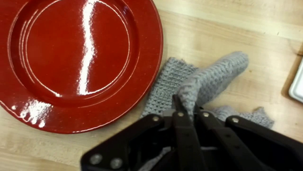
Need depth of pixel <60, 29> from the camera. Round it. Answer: About 27 centimeters from the camera.
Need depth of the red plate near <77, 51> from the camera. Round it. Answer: About 26 centimeters from the camera.
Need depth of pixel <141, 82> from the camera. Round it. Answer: About 25 centimeters from the camera.
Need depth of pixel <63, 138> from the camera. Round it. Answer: About 25 centimeters from the camera.
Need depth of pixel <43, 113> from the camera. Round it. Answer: About 24 centimeters from the camera.
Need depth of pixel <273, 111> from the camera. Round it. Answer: About 27 centimeters from the camera.
